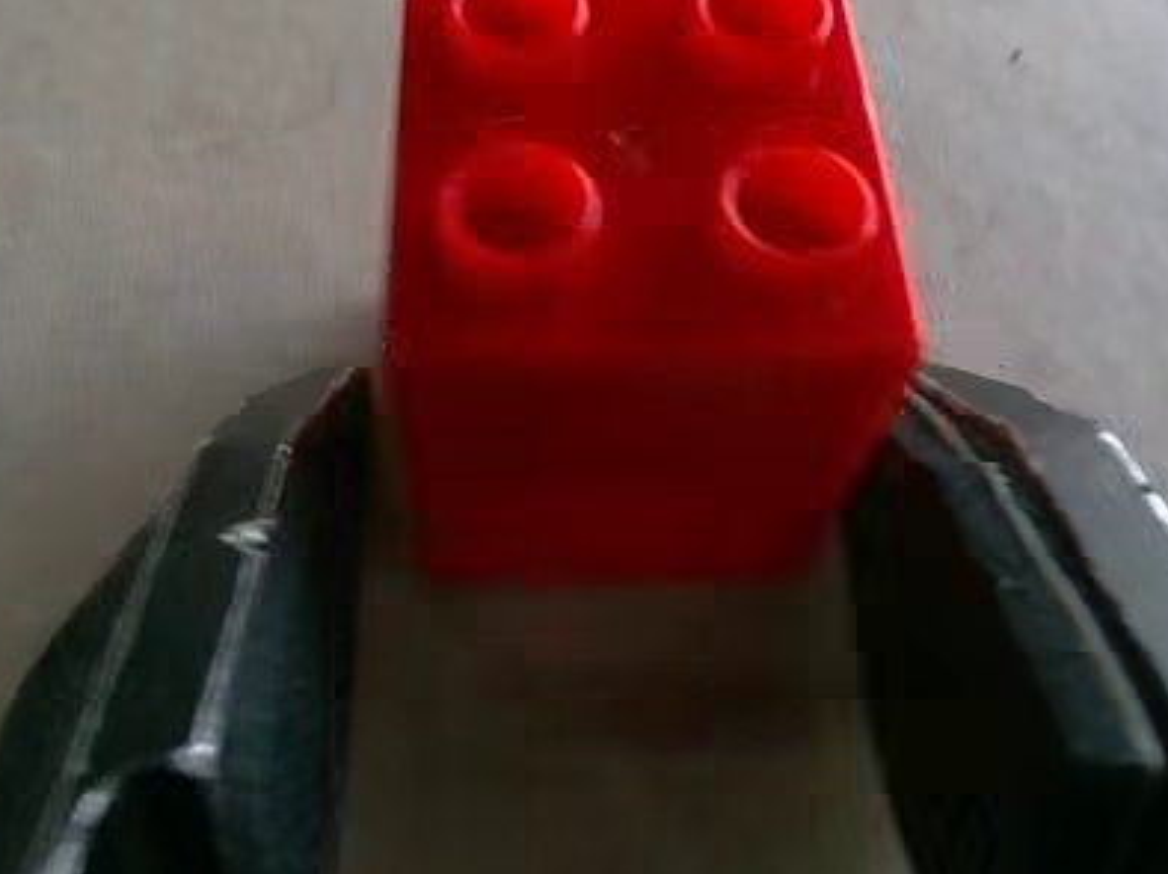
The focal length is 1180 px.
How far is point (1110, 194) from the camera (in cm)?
12.0
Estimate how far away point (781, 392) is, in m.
0.07
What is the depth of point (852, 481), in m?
0.08
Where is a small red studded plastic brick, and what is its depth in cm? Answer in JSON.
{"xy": [641, 274], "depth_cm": 7.4}
